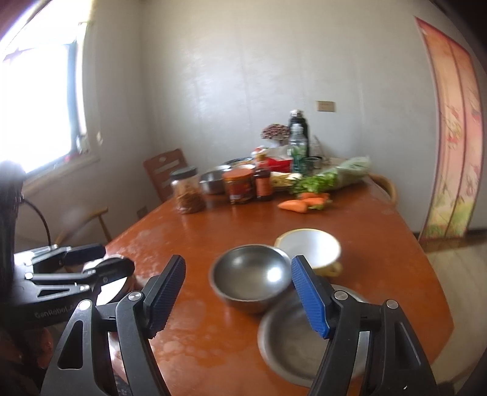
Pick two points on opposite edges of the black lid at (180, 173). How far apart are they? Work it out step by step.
Actual span ≈ 9.0 cm
Opposite edges: (170, 177), (197, 169)
Span in the image = √((197 - 170)² + (177 - 169)²) = 28 px
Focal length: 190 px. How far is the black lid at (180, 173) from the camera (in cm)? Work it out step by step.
Distance from the camera = focal length × actual span / span in the image = 190 × 9.0 / 28 = 61.1 cm
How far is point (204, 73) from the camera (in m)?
1.124
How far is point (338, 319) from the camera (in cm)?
6.1
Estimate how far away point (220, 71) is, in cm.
109.2
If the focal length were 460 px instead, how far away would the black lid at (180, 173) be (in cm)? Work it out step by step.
Distance from the camera = focal length × actual span / span in the image = 460 × 9.0 / 28 = 147.9 cm
